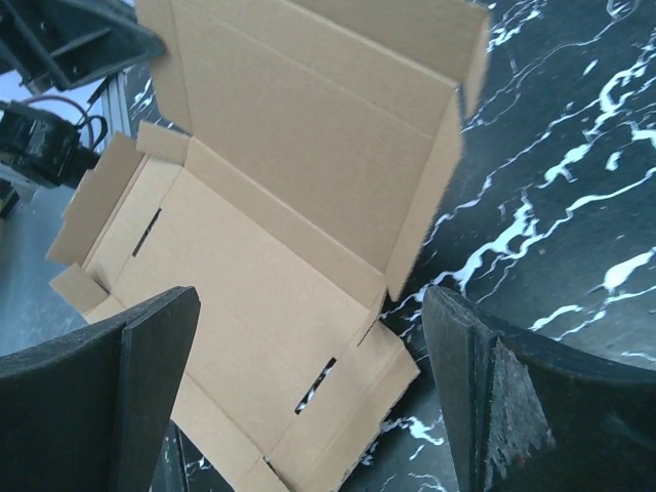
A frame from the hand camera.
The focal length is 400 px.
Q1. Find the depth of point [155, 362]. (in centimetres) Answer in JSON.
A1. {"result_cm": 10.9}

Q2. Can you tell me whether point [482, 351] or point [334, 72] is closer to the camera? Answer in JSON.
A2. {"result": "point [482, 351]"}

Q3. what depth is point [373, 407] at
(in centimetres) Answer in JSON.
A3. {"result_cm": 24.5}

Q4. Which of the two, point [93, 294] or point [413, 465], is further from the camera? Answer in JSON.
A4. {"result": "point [93, 294]"}

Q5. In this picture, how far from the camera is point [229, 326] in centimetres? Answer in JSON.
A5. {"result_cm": 31.1}

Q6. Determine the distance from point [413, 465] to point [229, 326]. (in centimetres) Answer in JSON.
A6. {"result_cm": 16.3}

